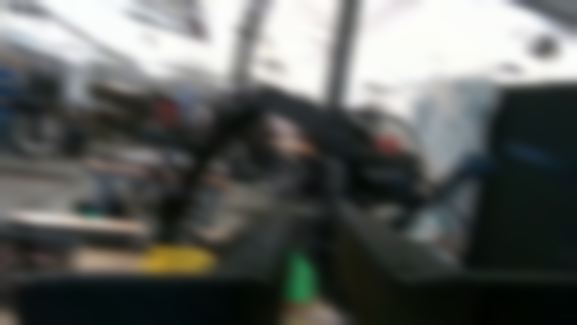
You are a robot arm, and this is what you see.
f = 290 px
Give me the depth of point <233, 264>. 0.06 meters
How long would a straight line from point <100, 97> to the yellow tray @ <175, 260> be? 5.58 meters
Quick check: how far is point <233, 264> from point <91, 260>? 0.71 meters
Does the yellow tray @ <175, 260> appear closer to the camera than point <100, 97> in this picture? yep
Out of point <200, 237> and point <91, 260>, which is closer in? point <91, 260>
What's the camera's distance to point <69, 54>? 4.82 meters
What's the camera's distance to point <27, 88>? 4.75 meters
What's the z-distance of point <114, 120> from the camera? 5.17 meters
